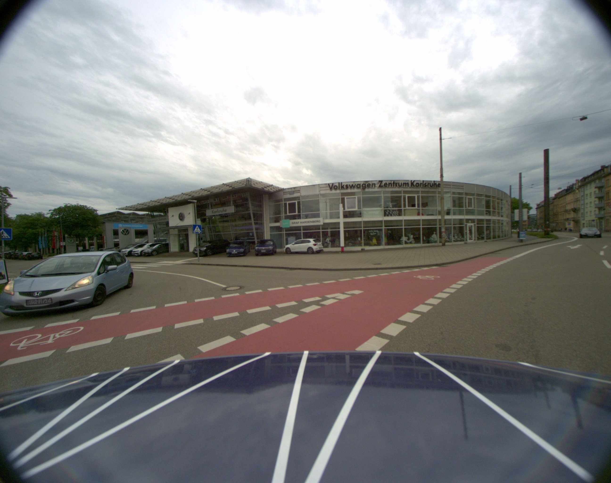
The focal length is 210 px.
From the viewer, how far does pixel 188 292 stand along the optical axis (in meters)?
7.69

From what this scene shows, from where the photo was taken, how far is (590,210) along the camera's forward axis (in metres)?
64.2

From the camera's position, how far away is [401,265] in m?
12.0

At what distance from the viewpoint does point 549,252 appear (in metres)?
14.4

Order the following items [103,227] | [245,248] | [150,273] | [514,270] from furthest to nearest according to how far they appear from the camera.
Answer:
[103,227], [245,248], [150,273], [514,270]

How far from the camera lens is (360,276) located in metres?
9.63

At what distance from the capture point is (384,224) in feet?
77.5

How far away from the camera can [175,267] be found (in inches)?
653

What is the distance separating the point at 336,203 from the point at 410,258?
43.4ft

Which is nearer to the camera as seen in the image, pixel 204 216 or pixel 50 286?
pixel 50 286

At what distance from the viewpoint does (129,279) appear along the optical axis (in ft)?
27.4

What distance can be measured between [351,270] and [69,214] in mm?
59590

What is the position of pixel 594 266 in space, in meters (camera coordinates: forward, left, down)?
(8.97, -12.01, 0.95)

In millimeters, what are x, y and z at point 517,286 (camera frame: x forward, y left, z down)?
(6513, -6406, 1296)

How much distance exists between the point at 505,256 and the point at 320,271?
12.5m

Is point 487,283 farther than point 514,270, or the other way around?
point 514,270

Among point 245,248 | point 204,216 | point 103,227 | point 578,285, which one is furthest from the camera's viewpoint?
point 103,227

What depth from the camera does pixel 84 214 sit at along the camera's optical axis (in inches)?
1733

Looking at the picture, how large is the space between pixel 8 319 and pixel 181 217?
1005 inches

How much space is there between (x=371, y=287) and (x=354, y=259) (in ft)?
27.4

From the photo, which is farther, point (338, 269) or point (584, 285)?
point (338, 269)

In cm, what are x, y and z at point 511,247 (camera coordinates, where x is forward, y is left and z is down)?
(1954, -1863, 28)

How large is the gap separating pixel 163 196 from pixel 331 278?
2502 centimetres
